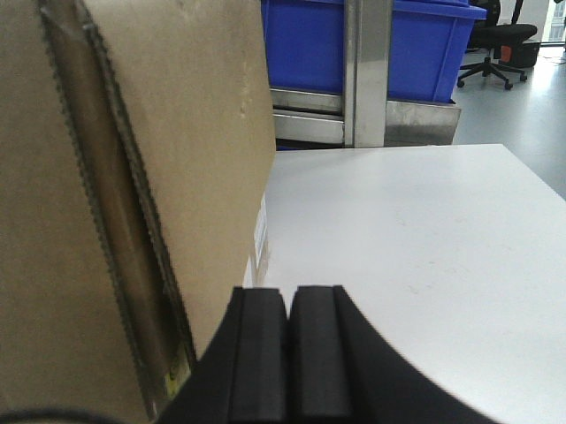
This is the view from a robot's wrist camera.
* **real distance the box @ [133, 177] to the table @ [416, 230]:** 0.40 metres
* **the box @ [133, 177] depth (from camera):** 0.12 metres
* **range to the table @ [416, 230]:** 0.47 metres
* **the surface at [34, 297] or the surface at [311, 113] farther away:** The surface at [311, 113]
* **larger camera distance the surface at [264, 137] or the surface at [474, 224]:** The surface at [474, 224]
